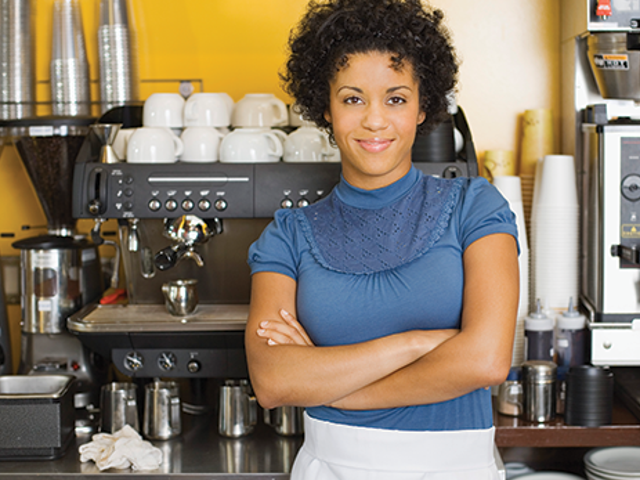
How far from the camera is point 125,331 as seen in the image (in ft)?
6.63

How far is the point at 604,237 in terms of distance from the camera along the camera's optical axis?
213 centimetres

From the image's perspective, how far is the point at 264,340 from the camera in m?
1.45

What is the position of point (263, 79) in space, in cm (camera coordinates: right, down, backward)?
(-20, -56, -275)

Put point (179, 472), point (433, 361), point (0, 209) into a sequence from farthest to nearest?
point (0, 209) > point (179, 472) > point (433, 361)

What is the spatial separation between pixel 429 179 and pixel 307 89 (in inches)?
11.9

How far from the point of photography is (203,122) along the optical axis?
2.23 meters

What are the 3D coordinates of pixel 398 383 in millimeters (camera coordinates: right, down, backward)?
(138, 252, -1375)

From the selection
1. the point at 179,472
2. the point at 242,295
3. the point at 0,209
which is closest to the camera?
the point at 179,472

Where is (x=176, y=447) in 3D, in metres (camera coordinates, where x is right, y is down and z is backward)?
(-0.38, 0.55, -2.07)

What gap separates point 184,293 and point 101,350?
27 cm

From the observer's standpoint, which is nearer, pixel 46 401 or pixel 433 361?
pixel 433 361

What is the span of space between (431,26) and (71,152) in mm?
1317

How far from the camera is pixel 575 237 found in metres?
2.30

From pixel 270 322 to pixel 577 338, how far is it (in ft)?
3.67

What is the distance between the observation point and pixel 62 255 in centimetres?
230

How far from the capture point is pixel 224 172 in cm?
207

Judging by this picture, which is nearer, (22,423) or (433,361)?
(433,361)

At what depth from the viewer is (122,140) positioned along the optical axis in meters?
2.22

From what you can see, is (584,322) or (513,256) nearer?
(513,256)

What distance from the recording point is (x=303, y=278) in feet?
4.83

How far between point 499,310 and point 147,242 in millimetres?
1192

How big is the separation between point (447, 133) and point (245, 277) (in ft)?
2.30
